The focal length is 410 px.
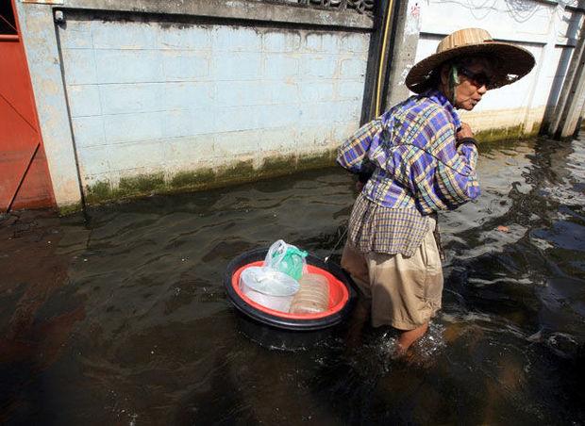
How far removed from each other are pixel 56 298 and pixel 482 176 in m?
6.58

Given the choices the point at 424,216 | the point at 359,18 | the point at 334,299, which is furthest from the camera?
the point at 359,18

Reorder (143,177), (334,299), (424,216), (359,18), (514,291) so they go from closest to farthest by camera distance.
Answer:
(424,216)
(334,299)
(514,291)
(143,177)
(359,18)

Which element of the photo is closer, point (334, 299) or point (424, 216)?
point (424, 216)

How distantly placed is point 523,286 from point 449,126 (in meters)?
2.56

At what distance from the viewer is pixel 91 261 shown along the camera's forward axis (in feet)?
12.5

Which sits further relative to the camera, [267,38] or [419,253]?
[267,38]

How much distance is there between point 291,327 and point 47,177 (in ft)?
11.5

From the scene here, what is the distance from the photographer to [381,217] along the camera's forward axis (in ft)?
7.89

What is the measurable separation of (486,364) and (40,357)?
310cm

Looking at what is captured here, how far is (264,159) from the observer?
6.03 meters

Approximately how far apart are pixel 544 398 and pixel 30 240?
178 inches

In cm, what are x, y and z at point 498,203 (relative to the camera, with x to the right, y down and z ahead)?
(298, -14, 597)

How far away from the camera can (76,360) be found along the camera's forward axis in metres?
2.75

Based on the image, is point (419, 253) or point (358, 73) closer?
point (419, 253)

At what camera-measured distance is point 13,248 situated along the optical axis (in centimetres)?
390

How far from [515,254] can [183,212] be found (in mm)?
3787

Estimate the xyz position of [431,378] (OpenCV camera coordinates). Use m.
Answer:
(0.96, 1.14, 2.84)

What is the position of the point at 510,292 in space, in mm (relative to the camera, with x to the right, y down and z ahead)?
(2044, 746, 3869)

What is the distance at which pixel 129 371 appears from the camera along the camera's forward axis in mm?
2695

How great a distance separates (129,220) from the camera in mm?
4605

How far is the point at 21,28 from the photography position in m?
3.80

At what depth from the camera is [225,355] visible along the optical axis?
9.47 ft
